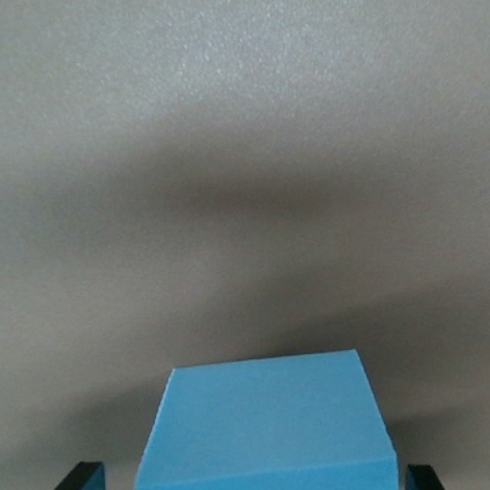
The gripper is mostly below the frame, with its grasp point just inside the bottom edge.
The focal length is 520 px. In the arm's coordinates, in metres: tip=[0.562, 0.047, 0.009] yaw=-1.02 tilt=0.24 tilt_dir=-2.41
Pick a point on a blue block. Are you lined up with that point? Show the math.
Blue block: pixel (265, 489)
Where the gripper would land: (256, 476)
Gap right in the image ≈ 0.004 m
Gap up in the image ≈ 0.027 m, ignoring height (the point only appears below the landing spot because of the viewpoint)
Image right, in the arm's axes = (cos(yaw), sin(yaw)) = (cos(-1.02), sin(-1.02)) = (0.523, -0.852)
Image up, in the arm's axes = (-sin(yaw), cos(yaw)) = (0.852, 0.523)
Move = gap right × image right + gap up × image up = 0.004 × (0.523, -0.852) + 0.027 × (0.852, 0.523) = (0.025, 0.011) m
Goal = tip + move = (0.562, 0.047) + (0.025, 0.011) = (0.587, 0.058) m
Length of the move = √(0.025² + 0.011²) = 0.027 m
Lined up (within 0.02 m)? 0.027 ≥ 0.02, so no
